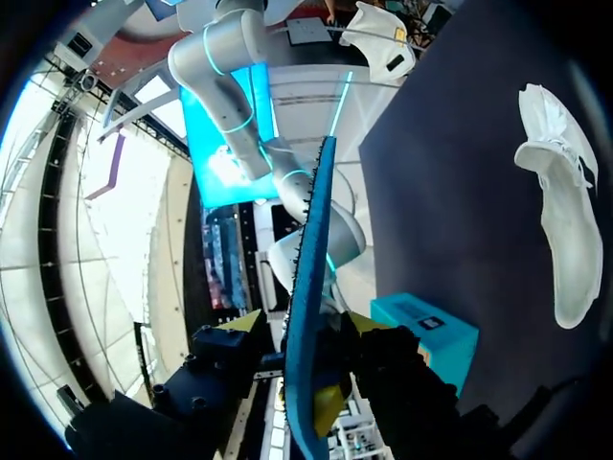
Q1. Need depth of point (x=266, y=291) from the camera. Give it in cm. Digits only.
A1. 725.0

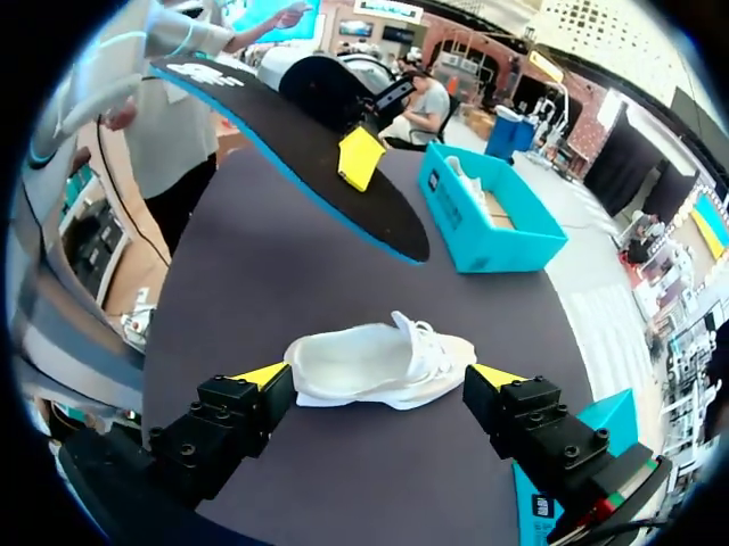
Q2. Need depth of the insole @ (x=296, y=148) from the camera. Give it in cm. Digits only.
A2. 10.5

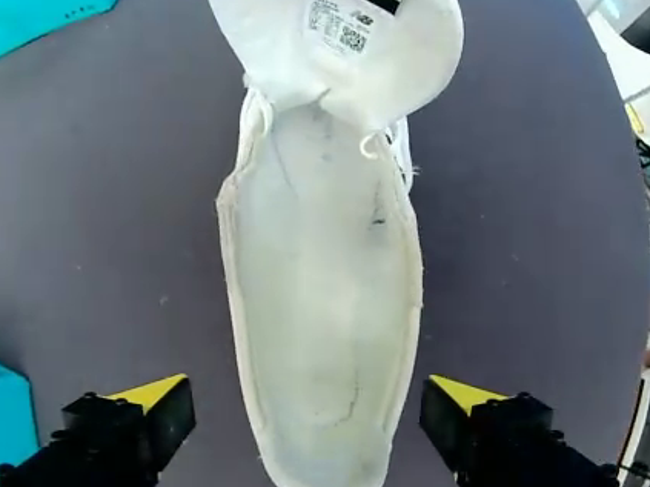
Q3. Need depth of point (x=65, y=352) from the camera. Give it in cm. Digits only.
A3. 19.4

